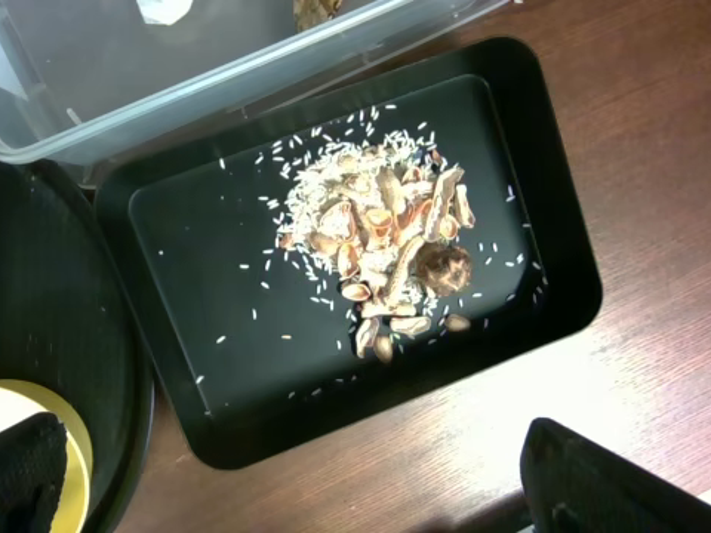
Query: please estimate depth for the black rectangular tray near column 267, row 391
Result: Estimated at 12.6 in.
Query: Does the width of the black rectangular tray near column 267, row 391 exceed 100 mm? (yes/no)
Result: yes
